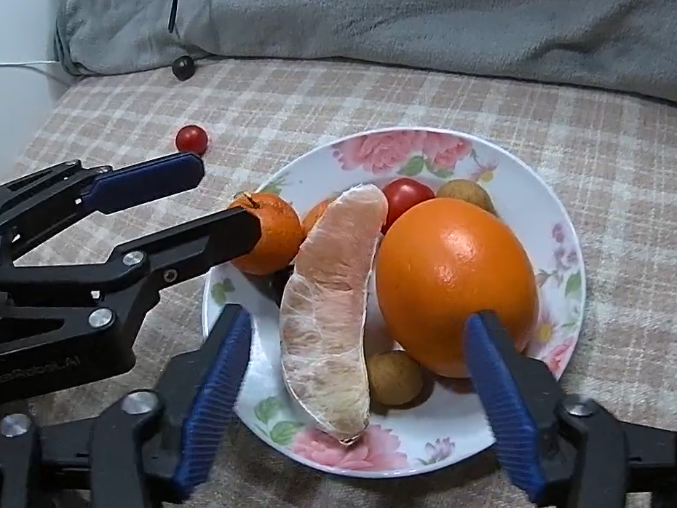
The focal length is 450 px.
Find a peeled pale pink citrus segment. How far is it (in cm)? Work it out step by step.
Location: (325, 295)
Endpoints: (280, 306), (366, 314)
Size in the image = sqrt((366 - 280)^2 + (314 - 306)^2) = 86 px
Real size ≈ 3.6 cm
Depth = focal length * real size / size in the image = 450 * 3.6 / 86 = 18.8 cm
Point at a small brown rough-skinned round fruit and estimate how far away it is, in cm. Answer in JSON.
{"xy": [394, 374], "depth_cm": 17.2}
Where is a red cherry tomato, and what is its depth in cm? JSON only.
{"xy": [402, 193], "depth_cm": 22.2}
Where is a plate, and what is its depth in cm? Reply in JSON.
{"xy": [442, 430], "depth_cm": 15.6}
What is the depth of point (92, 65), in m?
0.461
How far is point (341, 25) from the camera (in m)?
0.325
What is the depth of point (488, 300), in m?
0.145
